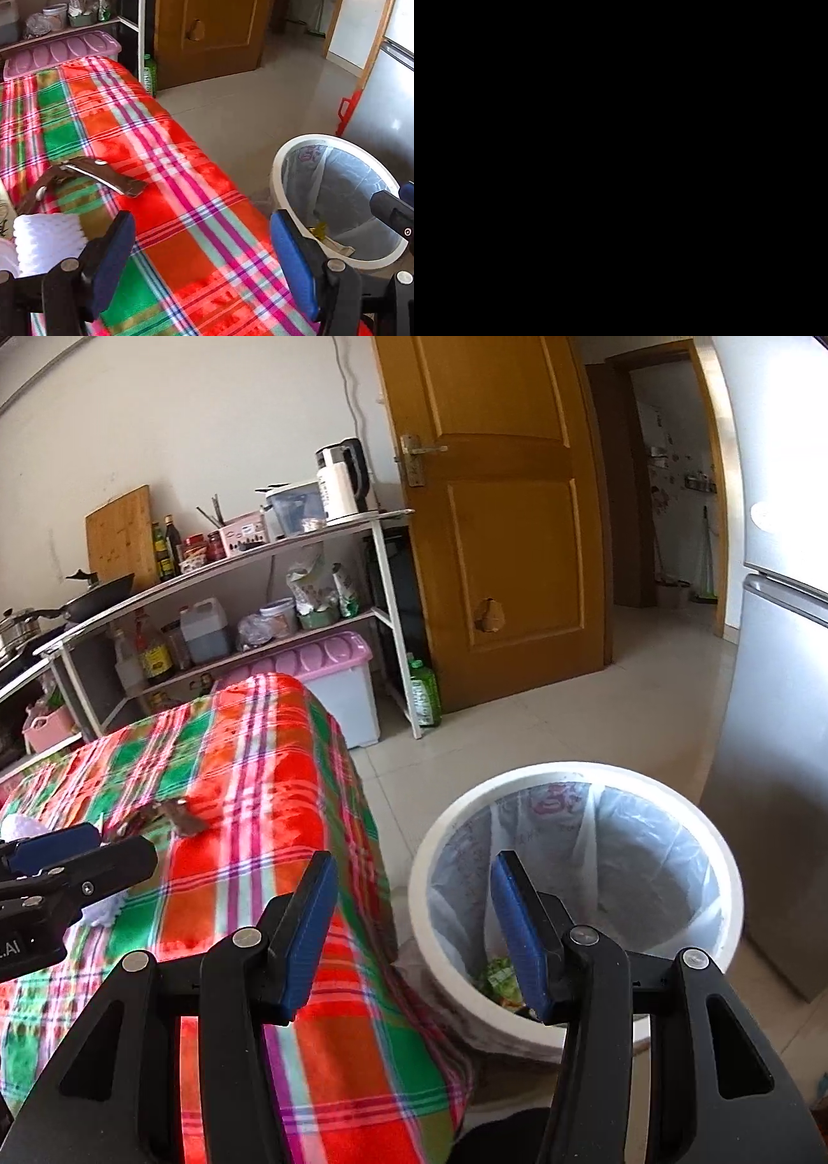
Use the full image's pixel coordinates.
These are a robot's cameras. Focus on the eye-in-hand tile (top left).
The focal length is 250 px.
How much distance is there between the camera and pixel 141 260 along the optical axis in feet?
0.591

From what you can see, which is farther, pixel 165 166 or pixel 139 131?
pixel 139 131

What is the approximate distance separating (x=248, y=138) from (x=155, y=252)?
3.317 ft

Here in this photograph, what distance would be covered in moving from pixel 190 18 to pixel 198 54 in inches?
8.83

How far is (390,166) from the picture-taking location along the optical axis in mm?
633

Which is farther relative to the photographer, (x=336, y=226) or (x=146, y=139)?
(x=336, y=226)

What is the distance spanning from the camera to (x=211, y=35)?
49.23 inches

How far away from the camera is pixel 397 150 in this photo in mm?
598

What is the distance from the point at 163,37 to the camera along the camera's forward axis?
110.2cm

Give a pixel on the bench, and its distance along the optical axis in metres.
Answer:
[184, 236], 0.200 metres

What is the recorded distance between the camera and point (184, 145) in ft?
0.909

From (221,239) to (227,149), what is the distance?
886 millimetres

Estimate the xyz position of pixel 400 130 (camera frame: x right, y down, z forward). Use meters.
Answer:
(0.557, -0.095, 0.569)

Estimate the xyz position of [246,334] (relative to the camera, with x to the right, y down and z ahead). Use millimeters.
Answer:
(28, 117, 149)

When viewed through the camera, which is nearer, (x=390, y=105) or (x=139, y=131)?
(x=139, y=131)

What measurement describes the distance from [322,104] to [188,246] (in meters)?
1.591

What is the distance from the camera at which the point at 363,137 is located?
68.8 centimetres

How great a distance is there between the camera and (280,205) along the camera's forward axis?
28.4cm
